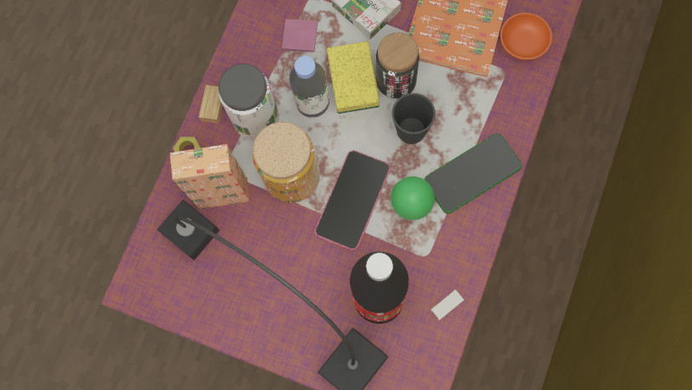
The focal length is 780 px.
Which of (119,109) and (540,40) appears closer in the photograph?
(540,40)

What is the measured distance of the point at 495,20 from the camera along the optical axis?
128.2 cm

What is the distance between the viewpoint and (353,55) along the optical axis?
1.260m

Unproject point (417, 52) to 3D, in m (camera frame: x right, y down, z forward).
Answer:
(0.105, -0.211, 1.160)

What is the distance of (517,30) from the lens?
50.59 inches

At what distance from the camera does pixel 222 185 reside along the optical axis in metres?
1.125

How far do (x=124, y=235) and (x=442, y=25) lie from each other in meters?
1.048

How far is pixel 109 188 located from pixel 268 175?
3.332 ft

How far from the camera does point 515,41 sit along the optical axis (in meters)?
1.280

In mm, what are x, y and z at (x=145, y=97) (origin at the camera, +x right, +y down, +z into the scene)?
(-527, -257, 2045)

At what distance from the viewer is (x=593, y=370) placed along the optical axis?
1422 mm

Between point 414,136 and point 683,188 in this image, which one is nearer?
point 414,136

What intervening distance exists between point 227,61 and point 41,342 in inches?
39.15

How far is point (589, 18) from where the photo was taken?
6.732ft

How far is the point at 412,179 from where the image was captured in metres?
1.172

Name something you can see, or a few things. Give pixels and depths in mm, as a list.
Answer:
- block (211, 105): 1259 mm
- cup (412, 117): 1251 mm
- bottle (309, 87): 1159 mm
- box (210, 176): 1078 mm

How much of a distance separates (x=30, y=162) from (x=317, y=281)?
114.4 centimetres

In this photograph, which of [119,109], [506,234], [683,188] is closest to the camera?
[683,188]
